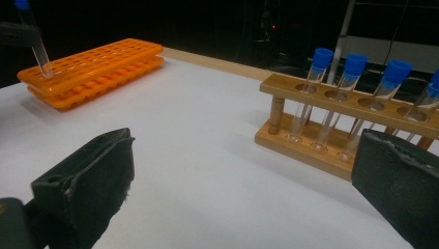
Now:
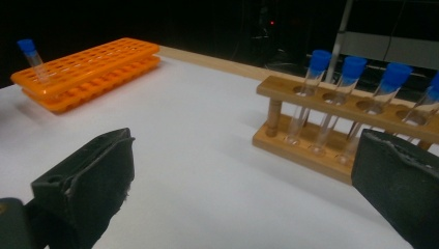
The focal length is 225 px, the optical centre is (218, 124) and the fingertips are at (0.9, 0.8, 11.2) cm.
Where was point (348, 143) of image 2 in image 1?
[349, 141]
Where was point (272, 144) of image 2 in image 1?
[275, 142]
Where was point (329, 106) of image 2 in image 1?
[332, 102]
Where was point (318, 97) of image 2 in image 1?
[320, 94]
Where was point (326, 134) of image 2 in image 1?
[328, 132]
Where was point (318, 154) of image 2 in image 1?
[320, 151]
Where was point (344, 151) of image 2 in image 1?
[345, 149]
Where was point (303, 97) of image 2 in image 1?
[306, 93]
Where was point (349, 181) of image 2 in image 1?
[350, 180]
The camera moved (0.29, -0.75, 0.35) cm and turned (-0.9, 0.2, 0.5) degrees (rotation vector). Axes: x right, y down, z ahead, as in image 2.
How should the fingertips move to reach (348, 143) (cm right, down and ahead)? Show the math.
Same point in image 1: (349, 141)
Lens distortion: small
Corrected for the turn = (349, 141) rotated by (0.9, -0.2, -0.5) degrees = (348, 136)
Shift in y = 136 − 143 = -7 px, too small to triangulate
Estimated depth ≈ 24.6 cm
Right of the camera = (x − centre x) × depth / focal length = (348 − 218) × 24.6 / 225 = 14.2 cm
Down from the camera = (y − centre y) × depth / focal length = (143 − 124) × 24.6 / 225 = 2.1 cm
From the fingertips = (right, down, depth) − fingertips = (14.2, 2.1, 24.6) − (0.9, 0.8, 11.2) = (13.3, 1.3, 13.4) cm
Would closing now pinch that exact spot? no
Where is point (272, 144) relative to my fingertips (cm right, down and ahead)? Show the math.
Same point in image 1: (275, 142)
Lens distortion: small
Corrected for the turn = (275, 142) rotated by (0.9, -0.2, -0.5) degrees = (274, 138)
Shift in y = 138 − 144 = -6 px, too small to triangulate
Estimated depth ≈ 27.2 cm
Right of the camera = (x − centre x) × depth / focal length = (272 − 218) × 27.2 / 225 = 6.5 cm
Down from the camera = (y − centre y) × depth / focal length = (144 − 124) × 27.2 / 225 = 2.4 cm
From the fingertips = (right, down, depth) − fingertips = (6.5, 2.4, 27.2) − (0.9, 0.8, 11.2) = (5.6, 1.6, 16.0) cm
Would closing now pinch that exact spot? no
